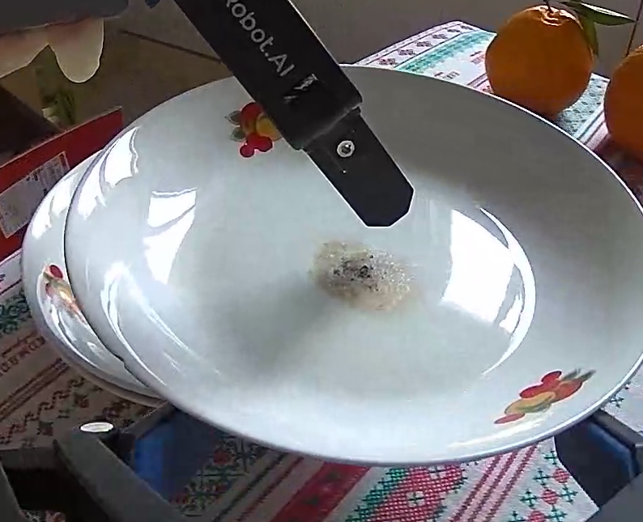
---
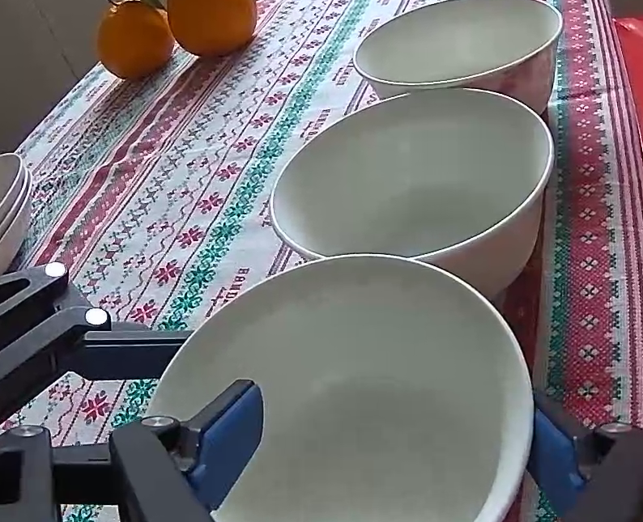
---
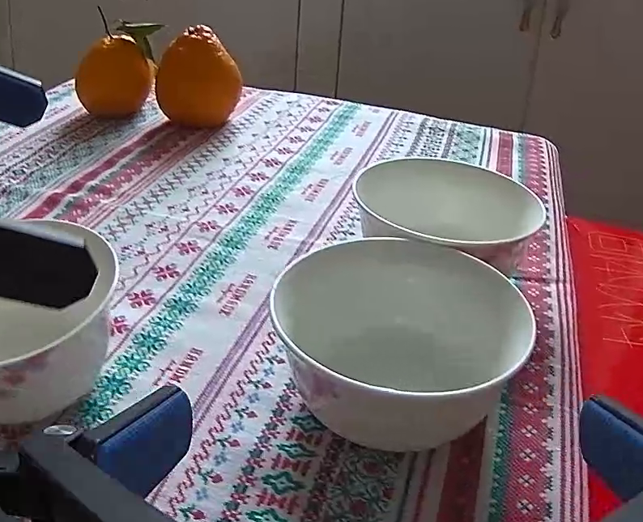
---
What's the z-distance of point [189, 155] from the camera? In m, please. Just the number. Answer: 0.49
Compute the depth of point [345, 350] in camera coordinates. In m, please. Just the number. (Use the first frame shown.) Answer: 0.16
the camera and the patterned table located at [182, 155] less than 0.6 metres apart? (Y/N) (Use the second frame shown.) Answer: Y
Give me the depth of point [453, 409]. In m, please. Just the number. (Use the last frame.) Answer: 0.21
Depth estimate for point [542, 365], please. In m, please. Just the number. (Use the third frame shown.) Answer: 0.29
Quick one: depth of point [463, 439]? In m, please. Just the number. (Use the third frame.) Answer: 0.25
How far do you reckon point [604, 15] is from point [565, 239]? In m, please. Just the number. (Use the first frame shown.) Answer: 0.26
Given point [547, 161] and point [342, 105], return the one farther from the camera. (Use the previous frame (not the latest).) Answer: point [342, 105]
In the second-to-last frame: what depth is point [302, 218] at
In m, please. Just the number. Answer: 0.24
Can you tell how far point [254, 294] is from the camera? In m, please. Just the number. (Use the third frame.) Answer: 0.34
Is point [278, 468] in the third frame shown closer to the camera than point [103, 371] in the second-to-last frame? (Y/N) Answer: N
